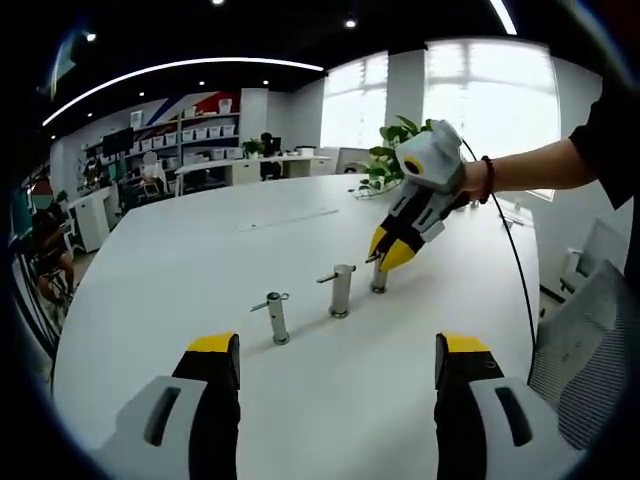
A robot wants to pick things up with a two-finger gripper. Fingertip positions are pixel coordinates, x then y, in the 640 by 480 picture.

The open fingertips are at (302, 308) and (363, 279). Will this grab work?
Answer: Yes

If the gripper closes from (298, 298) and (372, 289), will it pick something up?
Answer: Yes

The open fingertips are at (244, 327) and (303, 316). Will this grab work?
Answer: Yes

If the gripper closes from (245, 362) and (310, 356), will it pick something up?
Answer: No

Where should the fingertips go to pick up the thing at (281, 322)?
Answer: [[242, 331], [302, 308]]

